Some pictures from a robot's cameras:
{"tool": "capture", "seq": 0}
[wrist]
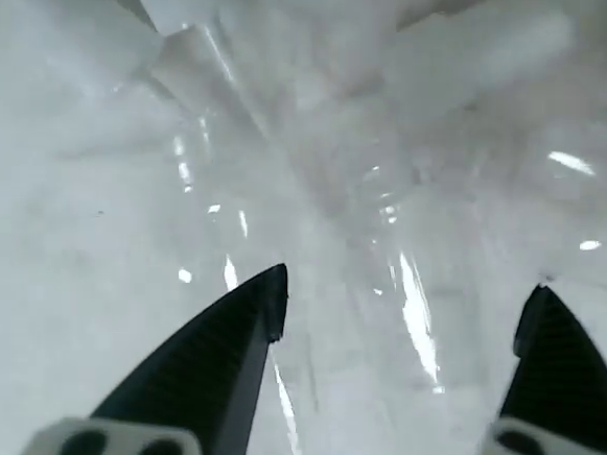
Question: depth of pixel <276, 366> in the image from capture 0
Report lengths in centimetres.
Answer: 16.8

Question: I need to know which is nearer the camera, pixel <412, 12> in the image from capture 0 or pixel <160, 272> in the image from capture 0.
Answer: pixel <412, 12> in the image from capture 0

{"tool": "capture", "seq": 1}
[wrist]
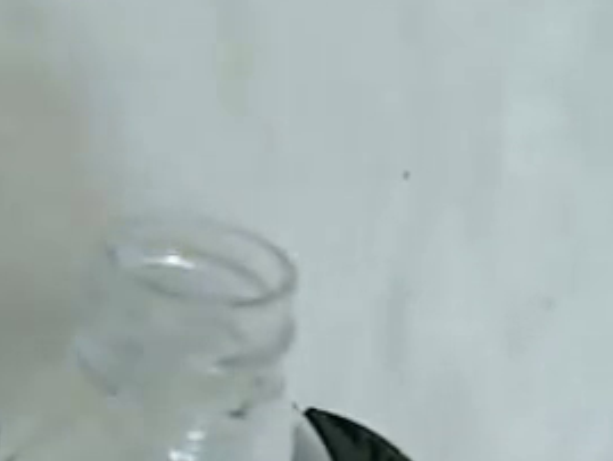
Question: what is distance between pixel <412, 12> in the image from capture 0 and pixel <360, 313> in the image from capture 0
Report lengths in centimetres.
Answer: 9.1

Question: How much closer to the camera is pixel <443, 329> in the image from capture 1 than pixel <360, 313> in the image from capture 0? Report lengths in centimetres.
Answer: 2.1

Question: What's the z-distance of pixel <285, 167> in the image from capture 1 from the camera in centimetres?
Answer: 12.6

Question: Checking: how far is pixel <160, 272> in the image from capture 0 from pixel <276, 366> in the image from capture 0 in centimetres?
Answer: 5.2

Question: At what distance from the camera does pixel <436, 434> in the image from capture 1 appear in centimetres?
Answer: 13.8

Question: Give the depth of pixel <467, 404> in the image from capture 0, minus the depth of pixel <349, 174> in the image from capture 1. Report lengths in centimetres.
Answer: 3.8

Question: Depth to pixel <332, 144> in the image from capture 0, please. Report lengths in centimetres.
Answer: 13.4

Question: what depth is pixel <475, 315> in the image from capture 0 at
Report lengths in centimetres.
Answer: 15.1

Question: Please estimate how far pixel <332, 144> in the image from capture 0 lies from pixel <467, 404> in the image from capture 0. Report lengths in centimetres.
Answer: 10.5

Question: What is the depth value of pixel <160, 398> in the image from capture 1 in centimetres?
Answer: 12.8

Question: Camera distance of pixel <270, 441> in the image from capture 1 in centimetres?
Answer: 13.0

